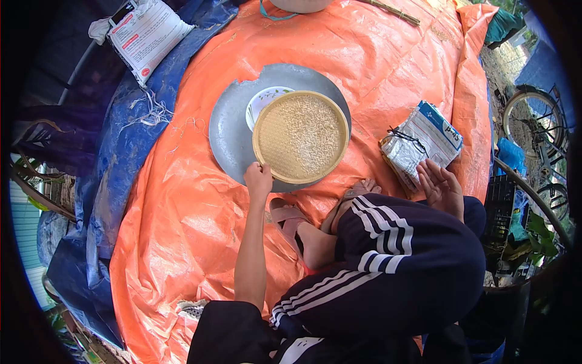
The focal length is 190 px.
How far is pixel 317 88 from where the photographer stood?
2.129 feet

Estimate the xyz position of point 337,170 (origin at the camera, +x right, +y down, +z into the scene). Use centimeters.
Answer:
(13.3, -1.6, 62.1)

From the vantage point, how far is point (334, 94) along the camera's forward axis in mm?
629

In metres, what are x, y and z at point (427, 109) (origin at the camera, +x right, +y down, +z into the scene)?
(0.420, -0.213, 0.470)

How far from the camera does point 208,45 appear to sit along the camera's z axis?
66.4cm

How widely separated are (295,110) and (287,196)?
0.921ft

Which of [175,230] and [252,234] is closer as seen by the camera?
[252,234]

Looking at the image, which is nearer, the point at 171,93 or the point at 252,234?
the point at 252,234

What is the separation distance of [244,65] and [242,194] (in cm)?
50.9

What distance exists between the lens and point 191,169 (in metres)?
0.599

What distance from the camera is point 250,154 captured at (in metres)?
0.628

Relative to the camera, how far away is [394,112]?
0.643 meters

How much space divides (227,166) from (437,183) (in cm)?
59.2

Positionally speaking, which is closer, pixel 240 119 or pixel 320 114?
pixel 320 114

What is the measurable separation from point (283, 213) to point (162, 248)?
52.0 centimetres

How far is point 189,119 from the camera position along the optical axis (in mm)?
629

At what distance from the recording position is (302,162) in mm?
516

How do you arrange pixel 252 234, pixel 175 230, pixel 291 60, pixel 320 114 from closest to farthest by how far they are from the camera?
pixel 252 234 < pixel 320 114 < pixel 175 230 < pixel 291 60

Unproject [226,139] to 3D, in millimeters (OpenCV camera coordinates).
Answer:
(-251, -130, 615)

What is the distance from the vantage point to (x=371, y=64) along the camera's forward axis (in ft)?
2.152

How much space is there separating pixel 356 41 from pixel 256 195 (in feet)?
2.621

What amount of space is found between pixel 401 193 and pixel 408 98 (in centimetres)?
40.9

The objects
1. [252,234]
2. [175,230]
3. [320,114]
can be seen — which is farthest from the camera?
[175,230]
